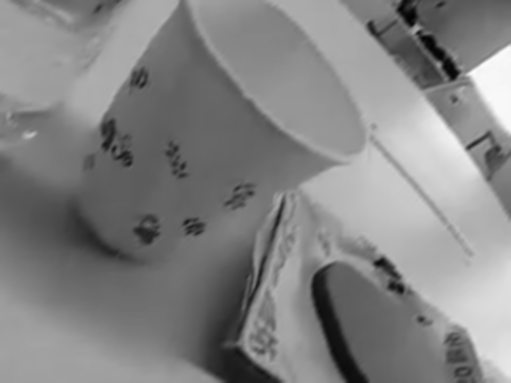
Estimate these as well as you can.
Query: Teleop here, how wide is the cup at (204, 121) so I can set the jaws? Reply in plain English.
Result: Something like 0.051 meters.
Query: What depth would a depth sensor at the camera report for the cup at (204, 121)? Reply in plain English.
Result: Looks like 0.089 meters.
